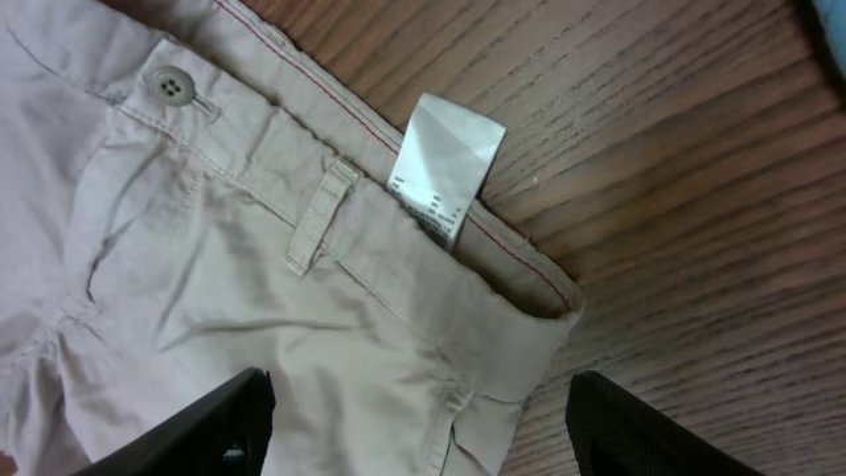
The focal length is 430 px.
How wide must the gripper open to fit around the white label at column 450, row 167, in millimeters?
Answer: Approximately 36 millimeters.
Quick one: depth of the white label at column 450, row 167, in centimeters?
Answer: 16.8 centimeters or so.
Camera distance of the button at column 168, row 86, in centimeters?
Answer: That's 18.1 centimeters.
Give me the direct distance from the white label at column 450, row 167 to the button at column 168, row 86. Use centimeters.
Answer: Best guess: 12.5 centimeters.
